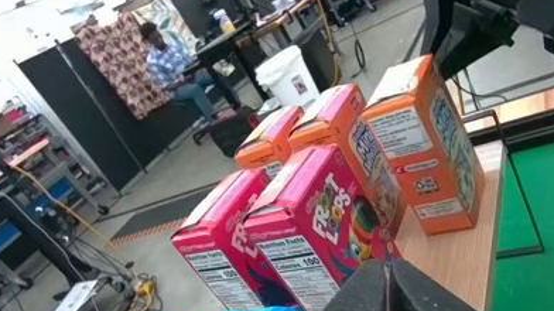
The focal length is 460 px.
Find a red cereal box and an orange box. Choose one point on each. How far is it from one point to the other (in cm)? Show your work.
Red cereal box: pixel (314, 228), depth ≈ 26.2 cm
Orange box: pixel (411, 116), depth ≈ 31.2 cm
Difference across the image ≈ 9.6 cm
Depth difference = 31.2 − 26.2 = 5.0 cm
Straight-line distance = √(difference across the image² + depth difference²) = √(9.6² + 5.0²) = 10.8 cm
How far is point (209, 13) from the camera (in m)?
4.29
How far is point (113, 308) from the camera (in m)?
2.89
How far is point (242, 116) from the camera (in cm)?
394.7
